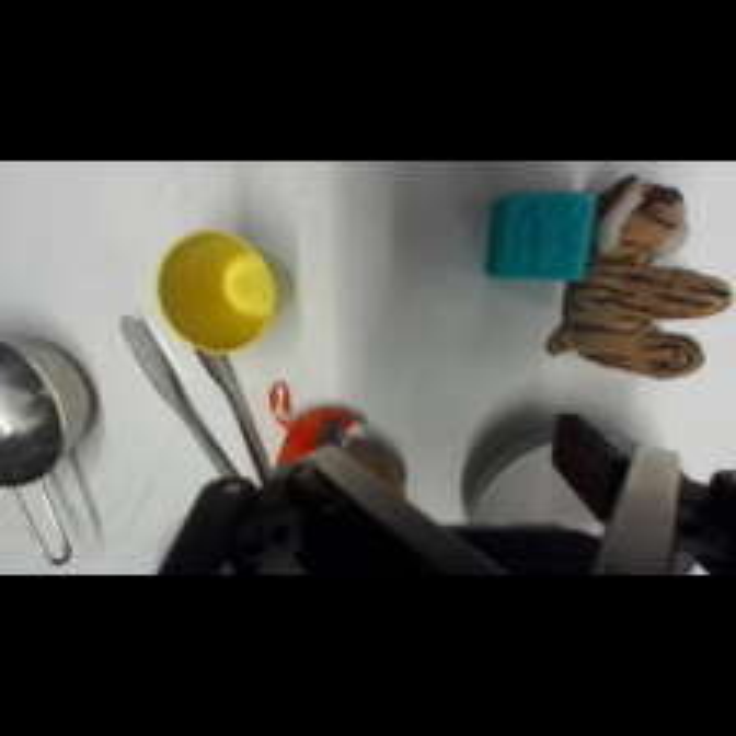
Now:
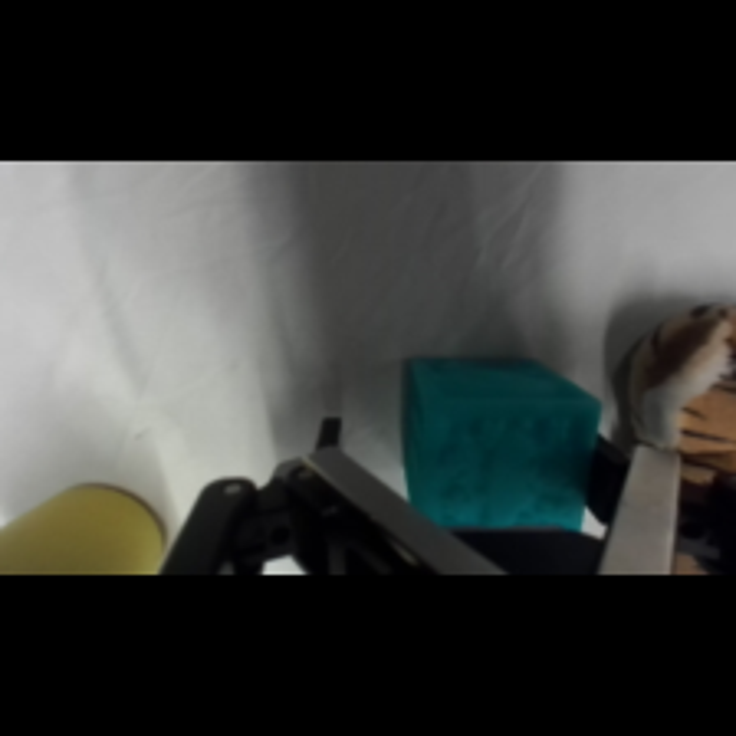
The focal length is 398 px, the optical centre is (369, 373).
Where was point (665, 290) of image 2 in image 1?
[591, 178]
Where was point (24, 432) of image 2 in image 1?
[232, 210]
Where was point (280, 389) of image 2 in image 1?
[374, 206]
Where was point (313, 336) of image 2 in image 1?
[398, 177]
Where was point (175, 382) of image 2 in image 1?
[319, 193]
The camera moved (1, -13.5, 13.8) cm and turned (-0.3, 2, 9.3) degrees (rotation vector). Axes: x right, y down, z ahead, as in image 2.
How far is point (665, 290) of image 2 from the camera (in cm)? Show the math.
Same point in image 1: (591, 178)
Lens distortion: small
Without the rotation = (591, 178) rotated by (0.3, -2, -9.3) degrees = (540, 147)
Parallax in y = 147 - 290 = -143 px
Pixels from centre = 147 - 373 = -226 px
Depth = (focal length · move down - pixels from centre · move ahead) / parallax = (398 · (-13.5) - (-226) · 13.8) / (-143) = (-5373 - (-3118.8)) / (-143) = -2254.2 / (-143) = 15.8 cm
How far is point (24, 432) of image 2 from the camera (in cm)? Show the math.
Same point in image 1: (232, 210)
Lens distortion: small
Without the rotation = (232, 210) rotated by (0.3, -2, -9.3) degrees = (191, 231)
Parallax in y = 231 - 432 = -201 px
Pixels from centre = 231 - 373 = -142 px
Depth = (focal length · move down - pixels from centre · move ahead) / parallax = (398 · (-13.5) - (-142) · 13.8) / (-201) = (-5373 - (-1959.6)) / (-201) = -3413.4 / (-201) = 17.0 cm
